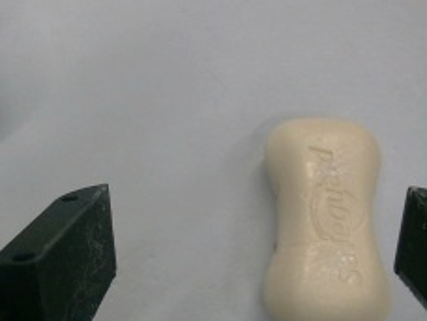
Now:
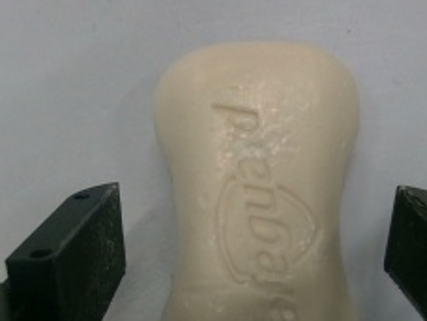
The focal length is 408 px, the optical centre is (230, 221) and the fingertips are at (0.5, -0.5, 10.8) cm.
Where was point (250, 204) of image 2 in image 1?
[329, 198]
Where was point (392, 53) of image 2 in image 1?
[393, 130]
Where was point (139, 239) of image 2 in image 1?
[241, 232]
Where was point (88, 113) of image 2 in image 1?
[210, 154]
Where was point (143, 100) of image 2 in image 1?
[246, 148]
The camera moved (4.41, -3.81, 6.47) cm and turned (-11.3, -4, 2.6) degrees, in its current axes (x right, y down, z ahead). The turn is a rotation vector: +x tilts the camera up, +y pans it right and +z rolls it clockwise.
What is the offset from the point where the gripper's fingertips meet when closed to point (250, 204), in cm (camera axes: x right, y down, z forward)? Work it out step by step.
In image 1: (329, 198)
Lens distortion: small
Corrected for the turn = (329, 198) rotated by (11.3, 4, -2.6) degrees = (361, 108)
Disparity in x = 361 - 250 = 111 px
Pixels from centre = 361 - 230 = 131 px
Depth = (focal length * move right - pixels from centre * move ahead) / disparity = (408 * 4.41 - 131 * 6.47) / 111 = (1799.28 - 847.57) / 111 = 951.71 / 111 = 8.6 cm
Right of the camera = (x - centre x) * depth / focal length = (250 - 230) * 8.6 / 408 = 0.4 cm
Down from the camera = (y - centre y) * depth / focal length = (204 - 221) * 8.6 / 408 = -0.4 cm
From the fingertips = (right, down, depth) - fingertips = (0.4, -0.4, 8.6) - (0.5, -0.5, 10.8) = (-0.1, 0.1, -2.2) cm
Would the fingertips close on that exact spot? yes
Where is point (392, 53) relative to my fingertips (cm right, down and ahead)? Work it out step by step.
In image 1: (393, 130)
Lens distortion: small
Corrected for the turn = (393, 130) rotated by (11.3, 4, -2.6) degrees = (433, 27)
Disparity in x = 433 - 392 = 41 px
Pixels from centre = 433 - 230 = 203 px
Depth = (focal length * move right - pixels from centre * move ahead) / disparity = (408 * 4.41 - 203 * 6.47) / 41 = (1799.28 - 1313.41) / 41 = 485.87 / 41 = 11.9 cm
Right of the camera = (x - centre x) * depth / focal length = (392 - 230) * 11.9 / 408 = 4.7 cm
Down from the camera = (y - centre y) * depth / focal length = (53 - 221) * 11.9 / 408 = -4.9 cm
From the fingertips = (right, down, depth) - fingertips = (4.7, -4.9, 11.9) - (0.5, -0.5, 10.8) = (4.2, -4.4, 1.1) cm
Would the fingertips close on that exact spot? no
